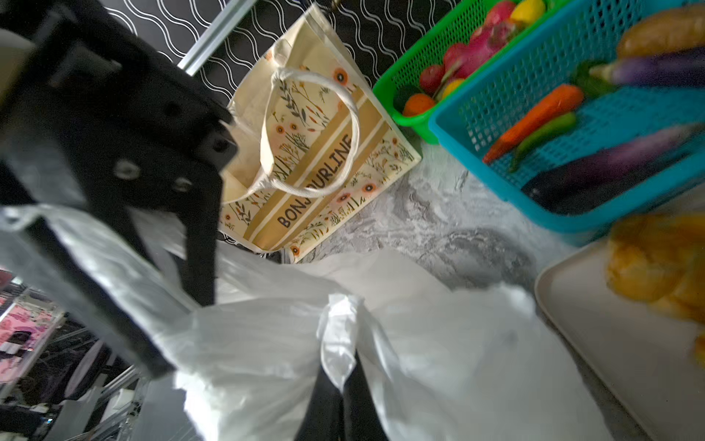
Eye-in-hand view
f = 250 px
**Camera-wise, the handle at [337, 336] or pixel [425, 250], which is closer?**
the handle at [337, 336]

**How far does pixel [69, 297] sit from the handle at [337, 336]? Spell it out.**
eight centimetres

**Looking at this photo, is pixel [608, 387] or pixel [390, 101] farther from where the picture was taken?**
pixel [390, 101]

